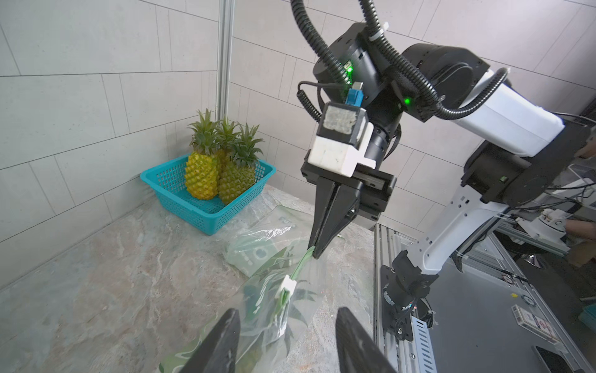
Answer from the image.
1. Need to know the nearer one: the teal basket at pixel (193, 210) or the point at (347, 254). Answer in a sentence.
Between the teal basket at pixel (193, 210) and the point at (347, 254), the one that comes first in depth is the teal basket at pixel (193, 210).
2. Work out how far the point at (241, 350) is from the camera's viewpoint. (Unit: inches) Answer in a sentence.
The point at (241, 350) has a depth from the camera of 7.1 inches.
3. Say the depth of the point at (506, 348). (Unit: inches) Answer in a sentence.
Relative to the camera, the point at (506, 348) sits at a depth of 20.8 inches.
4. How far off is the point at (230, 265) from whoever took this picture (inches)? Answer in a sentence.
From where the picture was taken, the point at (230, 265) is about 20.8 inches away.
